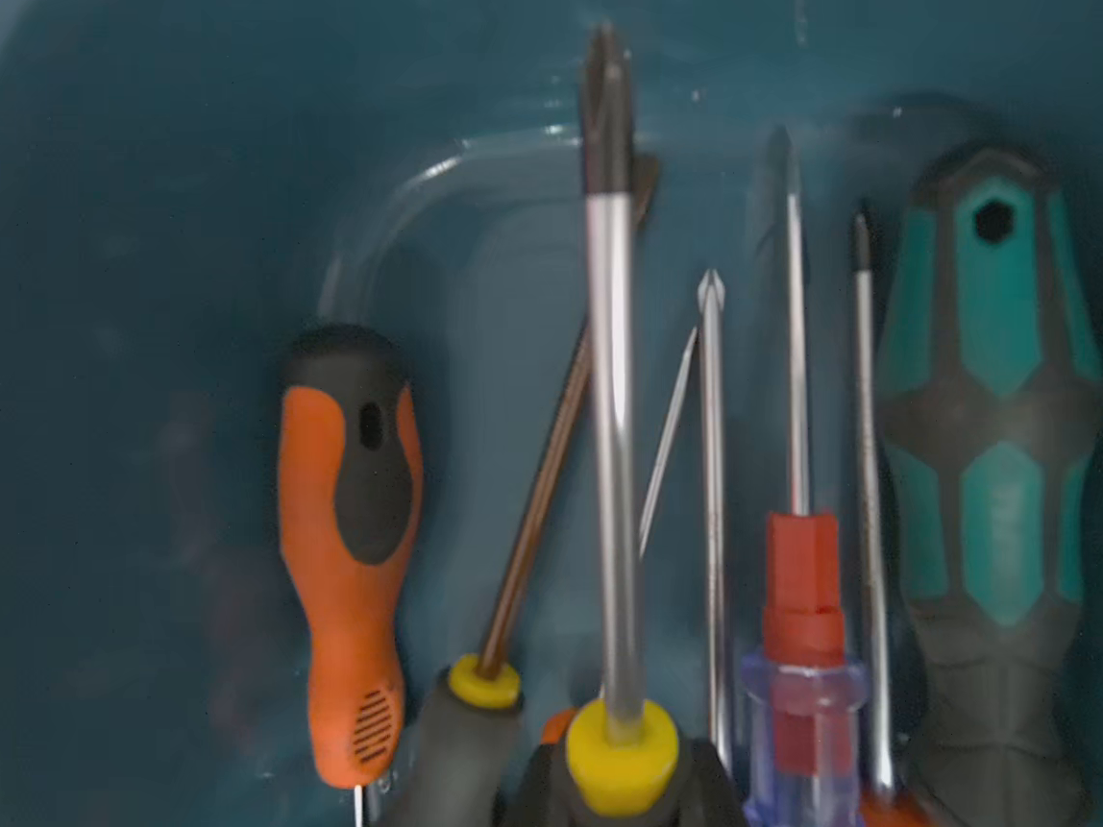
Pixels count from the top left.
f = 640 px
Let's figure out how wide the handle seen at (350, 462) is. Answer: approximately 0.023 meters
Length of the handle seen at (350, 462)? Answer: approximately 0.084 meters
